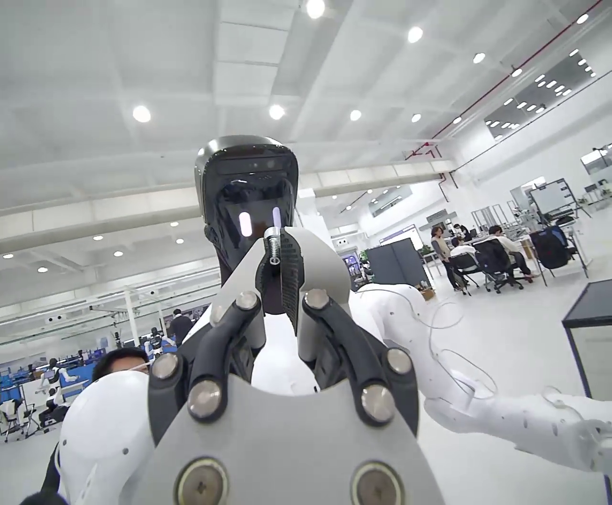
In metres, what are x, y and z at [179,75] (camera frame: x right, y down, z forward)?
(-1.450, -2.166, 2.802)

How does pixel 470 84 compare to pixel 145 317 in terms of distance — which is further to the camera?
pixel 145 317

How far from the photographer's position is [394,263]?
4.217 m

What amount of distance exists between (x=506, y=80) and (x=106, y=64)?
22.396ft

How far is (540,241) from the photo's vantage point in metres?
2.696

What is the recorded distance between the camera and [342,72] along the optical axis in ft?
10.906

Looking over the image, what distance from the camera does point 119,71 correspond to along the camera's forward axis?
8.343 feet

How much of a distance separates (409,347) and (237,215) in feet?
1.294

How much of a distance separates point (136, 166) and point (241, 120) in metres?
1.906

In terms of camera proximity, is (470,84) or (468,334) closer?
(468,334)

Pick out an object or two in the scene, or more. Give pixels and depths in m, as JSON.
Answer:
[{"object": "small silver threaded bolt", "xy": [272, 245], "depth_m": 0.126}]

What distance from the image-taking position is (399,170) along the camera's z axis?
5889mm

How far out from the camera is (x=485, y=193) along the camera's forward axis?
5.273 metres

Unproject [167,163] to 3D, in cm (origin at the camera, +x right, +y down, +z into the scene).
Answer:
(-218.3, -142.8, 390.8)

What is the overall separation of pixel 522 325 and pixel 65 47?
5.816 metres

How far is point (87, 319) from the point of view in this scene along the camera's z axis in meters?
5.263

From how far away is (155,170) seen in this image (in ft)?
12.946
